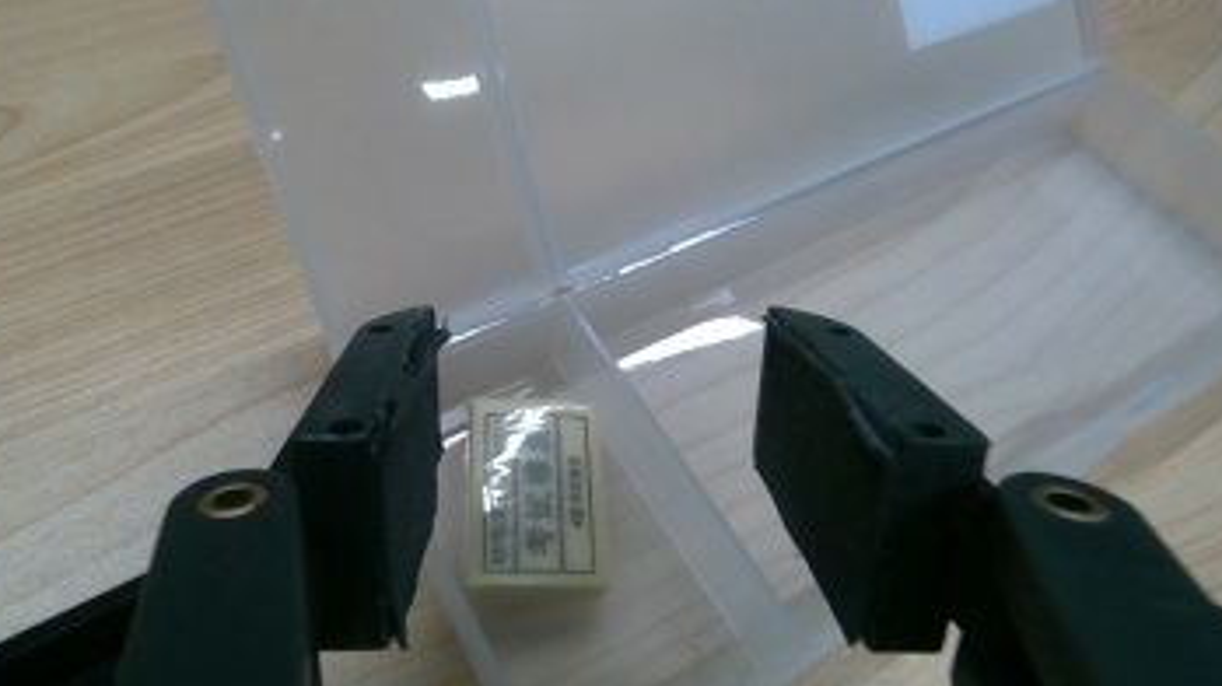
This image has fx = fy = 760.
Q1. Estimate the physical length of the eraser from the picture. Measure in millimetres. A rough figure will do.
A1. about 33 mm

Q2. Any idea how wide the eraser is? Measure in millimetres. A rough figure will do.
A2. about 23 mm

